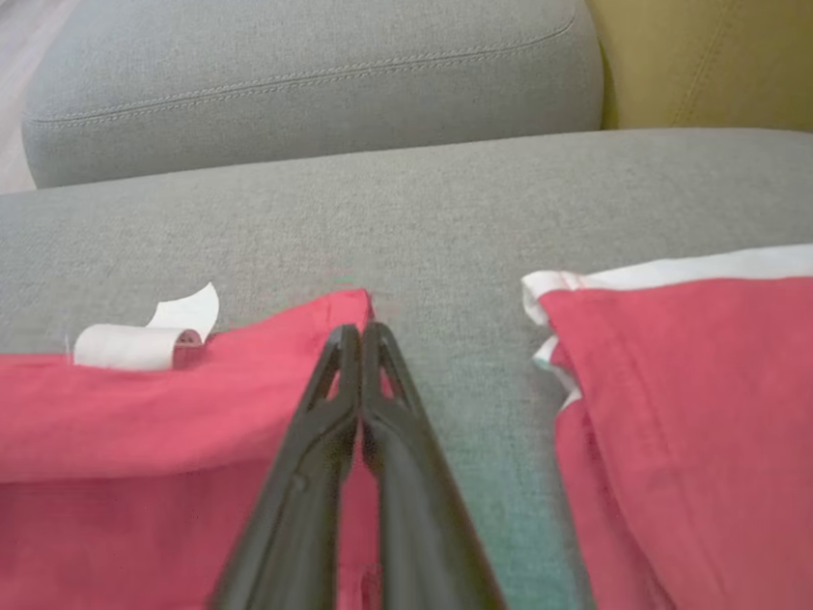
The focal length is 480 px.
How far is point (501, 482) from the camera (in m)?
0.148
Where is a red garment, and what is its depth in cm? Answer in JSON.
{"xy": [46, 480], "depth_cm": 14.0}
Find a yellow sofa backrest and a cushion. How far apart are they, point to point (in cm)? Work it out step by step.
Yellow sofa backrest: at (784, 18), depth ≈ 27.9 cm
Cushion: at (282, 36), depth ≈ 39.6 cm
Gap across the image ≈ 32.8 cm
Depth gap = 39.6 - 27.9 = 11.7 cm
Straight-line distance = √(gap across the image² + depth gap²) = √(32.8² + 11.7²) = 34.8 cm
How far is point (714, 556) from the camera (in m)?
0.096
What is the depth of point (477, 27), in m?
0.379
